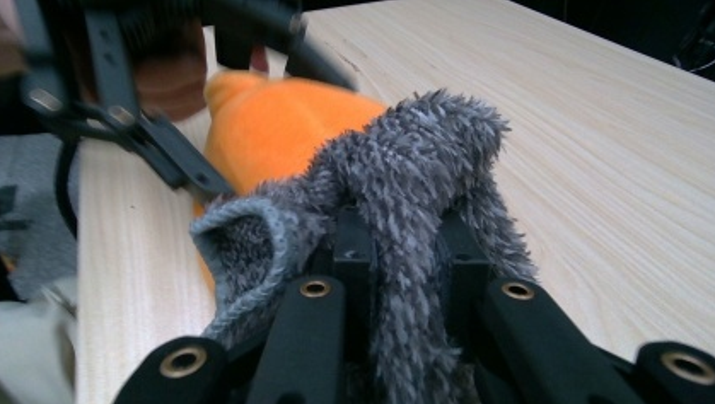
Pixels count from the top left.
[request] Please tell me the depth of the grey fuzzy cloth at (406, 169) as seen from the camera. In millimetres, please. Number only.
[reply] 82
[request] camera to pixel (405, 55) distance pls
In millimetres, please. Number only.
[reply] 429
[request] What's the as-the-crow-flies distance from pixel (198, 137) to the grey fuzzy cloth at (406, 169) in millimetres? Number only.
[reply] 270
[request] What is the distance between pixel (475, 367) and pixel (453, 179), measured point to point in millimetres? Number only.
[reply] 40
